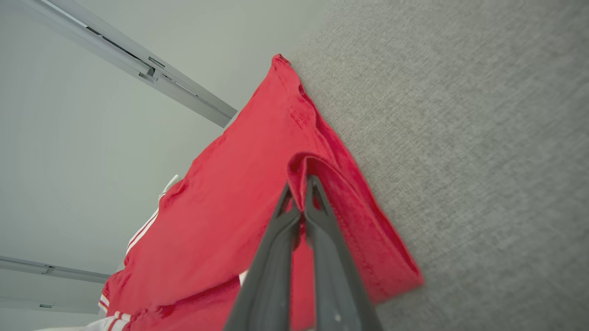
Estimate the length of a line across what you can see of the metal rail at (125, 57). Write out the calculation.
Real size ~ 7.3 cm
Edge pixels: (119, 68), (135, 42)
Size in the image = sqrt((135 - 119)**2 + (68 - 42)**2) = 31 px
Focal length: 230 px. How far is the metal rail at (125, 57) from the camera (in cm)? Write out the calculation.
Distance from the camera = focal length * real size / size in the image = 230 * 7.3 / 31 = 54.2 cm
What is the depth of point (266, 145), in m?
0.190
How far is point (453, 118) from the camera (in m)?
0.097
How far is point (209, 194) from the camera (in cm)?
23.1
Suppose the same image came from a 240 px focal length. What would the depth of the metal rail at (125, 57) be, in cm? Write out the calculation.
Distance from the camera = focal length * real size / size in the image = 240 * 7.3 / 31 = 56.5 cm
